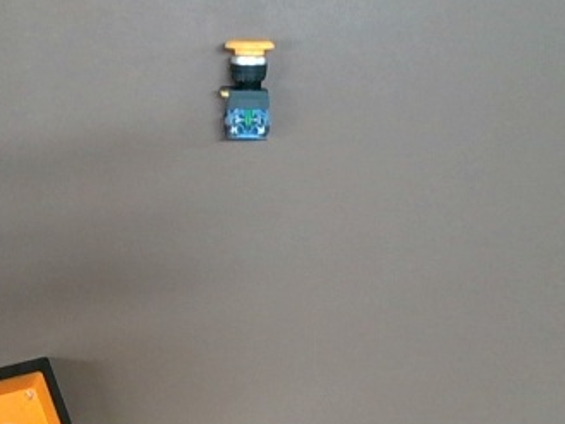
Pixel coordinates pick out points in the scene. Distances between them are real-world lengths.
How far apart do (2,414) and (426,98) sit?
0.447 m

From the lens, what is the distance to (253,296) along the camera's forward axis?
0.603m

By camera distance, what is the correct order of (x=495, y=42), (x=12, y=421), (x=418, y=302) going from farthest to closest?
(x=418, y=302) > (x=495, y=42) > (x=12, y=421)

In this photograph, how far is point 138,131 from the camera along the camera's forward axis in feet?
1.823

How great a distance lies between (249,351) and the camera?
0.616m

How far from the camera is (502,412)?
66.9 cm

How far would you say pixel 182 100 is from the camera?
0.555m

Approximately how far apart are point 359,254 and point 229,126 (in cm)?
16.9

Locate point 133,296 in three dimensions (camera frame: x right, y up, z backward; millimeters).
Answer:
(-135, -76, -587)

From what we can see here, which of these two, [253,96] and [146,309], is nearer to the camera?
[253,96]

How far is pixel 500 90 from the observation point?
0.592 metres

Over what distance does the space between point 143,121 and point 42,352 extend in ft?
0.767

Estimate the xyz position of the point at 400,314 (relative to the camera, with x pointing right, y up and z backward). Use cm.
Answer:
(10.8, -9.6, -62.8)

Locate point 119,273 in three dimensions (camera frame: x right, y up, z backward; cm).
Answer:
(-14.6, -5.5, -58.1)

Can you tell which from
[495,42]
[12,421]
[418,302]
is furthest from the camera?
[418,302]

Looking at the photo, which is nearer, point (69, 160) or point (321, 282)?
point (69, 160)

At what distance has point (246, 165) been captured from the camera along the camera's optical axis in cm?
57.6

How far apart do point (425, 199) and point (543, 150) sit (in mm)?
109

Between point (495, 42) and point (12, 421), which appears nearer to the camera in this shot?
point (12, 421)

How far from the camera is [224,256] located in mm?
591

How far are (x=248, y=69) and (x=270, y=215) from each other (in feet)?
0.422

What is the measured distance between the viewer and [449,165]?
601 mm

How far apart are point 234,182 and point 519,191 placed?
252 mm
